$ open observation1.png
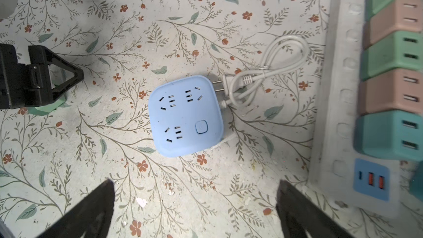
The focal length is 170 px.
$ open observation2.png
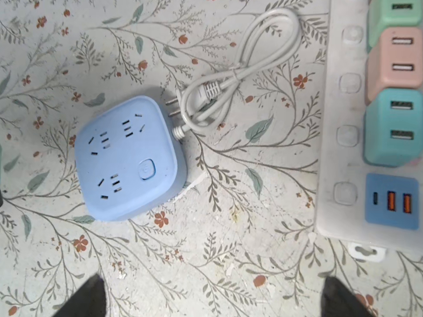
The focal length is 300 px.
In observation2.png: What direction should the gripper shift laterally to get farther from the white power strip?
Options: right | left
left
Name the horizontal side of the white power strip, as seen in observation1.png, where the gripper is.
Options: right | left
left
